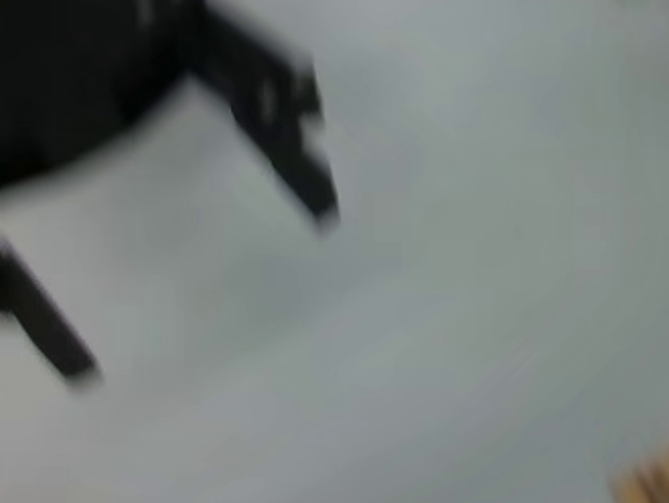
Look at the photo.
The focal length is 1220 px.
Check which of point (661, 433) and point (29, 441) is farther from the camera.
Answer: point (29, 441)
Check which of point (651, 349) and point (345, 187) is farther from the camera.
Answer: point (345, 187)
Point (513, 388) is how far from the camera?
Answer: 36.4 cm
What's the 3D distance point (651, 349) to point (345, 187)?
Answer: 12.7 cm
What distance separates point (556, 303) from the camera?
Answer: 37.3 cm
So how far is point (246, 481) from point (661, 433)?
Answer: 12.8 cm
